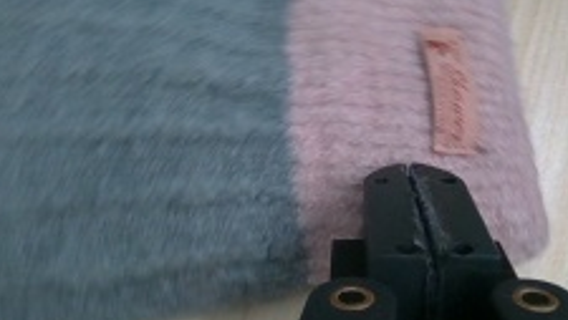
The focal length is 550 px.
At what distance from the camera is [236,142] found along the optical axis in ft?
0.41

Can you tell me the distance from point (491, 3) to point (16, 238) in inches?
5.21

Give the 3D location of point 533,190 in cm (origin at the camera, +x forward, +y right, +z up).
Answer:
(13.3, 6.4, -0.8)

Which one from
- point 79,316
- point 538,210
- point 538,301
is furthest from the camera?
point 538,210

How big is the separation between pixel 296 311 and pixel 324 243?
0.87 inches

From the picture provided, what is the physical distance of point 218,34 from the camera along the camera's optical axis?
0.442ft

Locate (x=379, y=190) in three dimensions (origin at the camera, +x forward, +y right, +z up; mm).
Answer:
(96, 17, -5)

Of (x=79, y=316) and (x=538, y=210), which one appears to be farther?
(x=538, y=210)

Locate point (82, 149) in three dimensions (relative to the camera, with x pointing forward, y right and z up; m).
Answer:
(0.119, -0.041, 0.002)

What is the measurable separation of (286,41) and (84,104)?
48mm

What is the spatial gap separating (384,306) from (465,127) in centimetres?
7.9

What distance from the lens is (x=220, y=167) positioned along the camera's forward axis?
0.399 feet

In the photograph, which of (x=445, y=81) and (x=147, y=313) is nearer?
(x=147, y=313)

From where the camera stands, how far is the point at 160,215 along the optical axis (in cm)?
11.7

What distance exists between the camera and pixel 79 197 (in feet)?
0.38

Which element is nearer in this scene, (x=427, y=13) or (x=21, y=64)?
(x=21, y=64)

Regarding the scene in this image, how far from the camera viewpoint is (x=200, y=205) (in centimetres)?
11.8

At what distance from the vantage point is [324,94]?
131 mm

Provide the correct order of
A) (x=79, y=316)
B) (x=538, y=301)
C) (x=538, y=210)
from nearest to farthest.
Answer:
(x=538, y=301), (x=79, y=316), (x=538, y=210)

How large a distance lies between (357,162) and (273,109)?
1.13 inches

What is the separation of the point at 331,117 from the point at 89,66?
0.176 ft

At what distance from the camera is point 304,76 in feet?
0.44

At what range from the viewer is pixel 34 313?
10.7 centimetres
